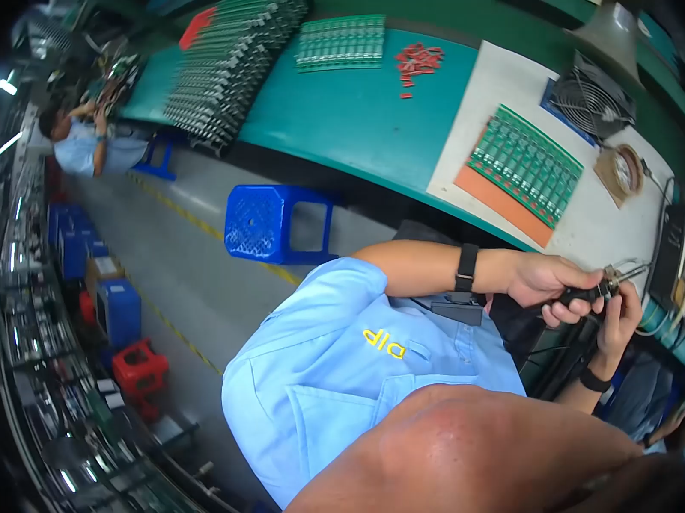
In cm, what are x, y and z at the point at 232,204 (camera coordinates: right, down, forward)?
(-39.1, -18.4, 86.6)

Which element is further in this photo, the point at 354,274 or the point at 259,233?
the point at 259,233

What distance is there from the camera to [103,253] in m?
1.63

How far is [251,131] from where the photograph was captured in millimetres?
469

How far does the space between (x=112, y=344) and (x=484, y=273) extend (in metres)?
2.58

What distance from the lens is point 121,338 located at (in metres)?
1.57

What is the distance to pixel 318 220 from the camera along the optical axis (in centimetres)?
124.0

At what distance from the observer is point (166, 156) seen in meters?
1.45

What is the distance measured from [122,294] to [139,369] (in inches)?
26.89

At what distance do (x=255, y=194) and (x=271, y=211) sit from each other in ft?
0.29

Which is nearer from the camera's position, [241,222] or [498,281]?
[498,281]

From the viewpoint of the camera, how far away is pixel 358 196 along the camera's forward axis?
3.829 ft

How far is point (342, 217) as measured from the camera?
1.20 metres

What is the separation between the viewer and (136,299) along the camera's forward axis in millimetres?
1752

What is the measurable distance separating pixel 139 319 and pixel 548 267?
8.488 ft

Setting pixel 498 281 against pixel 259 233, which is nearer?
pixel 498 281

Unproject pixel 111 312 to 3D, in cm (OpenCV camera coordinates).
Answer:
(-185.5, 45.6, 146.5)

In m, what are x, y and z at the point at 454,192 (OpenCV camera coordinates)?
(0.159, -0.091, 0.346)

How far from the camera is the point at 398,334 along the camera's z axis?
261 mm

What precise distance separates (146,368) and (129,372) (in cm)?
17.5

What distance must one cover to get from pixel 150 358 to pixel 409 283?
225.5cm
